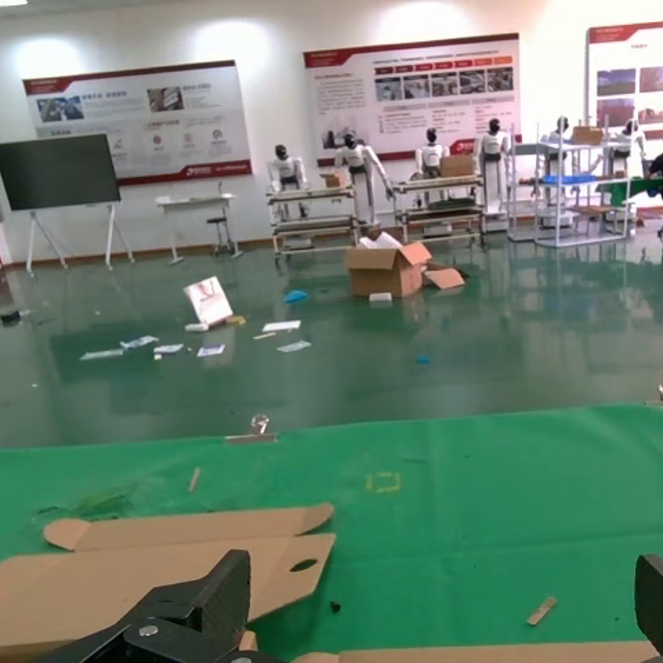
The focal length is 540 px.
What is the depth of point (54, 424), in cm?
269.9
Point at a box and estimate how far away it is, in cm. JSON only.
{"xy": [377, 270], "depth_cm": 431.6}
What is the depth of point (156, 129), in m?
6.448
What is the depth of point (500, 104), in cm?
648.1
